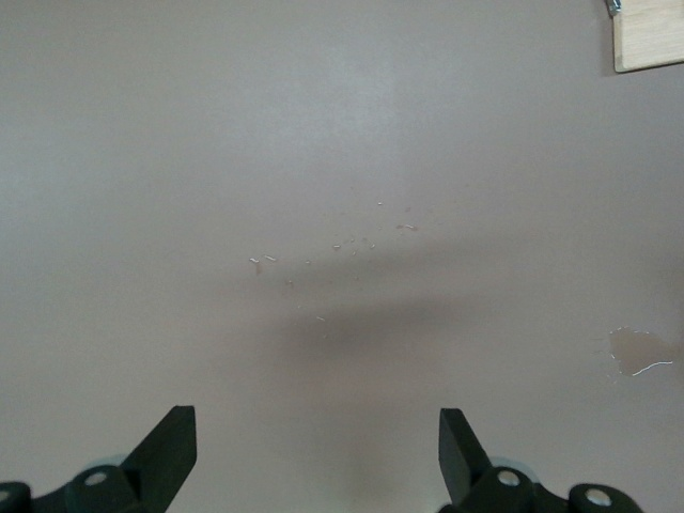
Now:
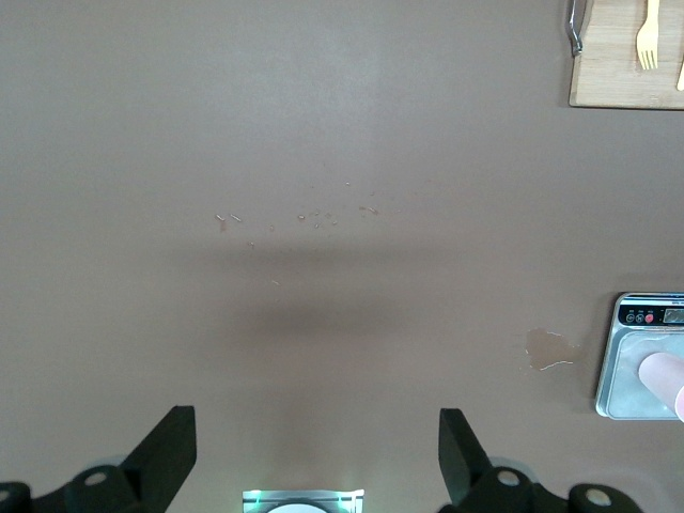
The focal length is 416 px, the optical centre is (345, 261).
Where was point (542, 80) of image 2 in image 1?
[578, 52]
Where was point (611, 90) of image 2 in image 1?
[666, 44]
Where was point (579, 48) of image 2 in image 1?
[617, 6]
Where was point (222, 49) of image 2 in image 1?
[230, 90]
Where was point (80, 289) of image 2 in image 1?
[130, 351]
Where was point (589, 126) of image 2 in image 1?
[644, 91]
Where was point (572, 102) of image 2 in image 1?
[619, 67]
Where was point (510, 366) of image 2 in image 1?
[595, 375]
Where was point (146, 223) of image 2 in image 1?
[183, 277]
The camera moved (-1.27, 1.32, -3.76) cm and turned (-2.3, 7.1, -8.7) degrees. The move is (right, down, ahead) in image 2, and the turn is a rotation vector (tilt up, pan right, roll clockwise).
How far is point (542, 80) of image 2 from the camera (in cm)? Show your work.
In image 1: (578, 52)
Lens distortion: small
With the camera's turn undone = (578, 52) rotated by (2.3, -7.1, 8.7) degrees = (546, 77)
Parallax in x = 546 − 542 = 4 px, too small to triangulate
Depth ≈ 52.9 cm
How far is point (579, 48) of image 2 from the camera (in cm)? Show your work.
In image 1: (617, 6)
Lens distortion: small
With the camera's turn undone = (617, 6) rotated by (2.3, -7.1, 8.7) degrees = (588, 41)
Parallax in x = 588 − 579 = 9 px, too small to triangulate
Depth ≈ 52.0 cm
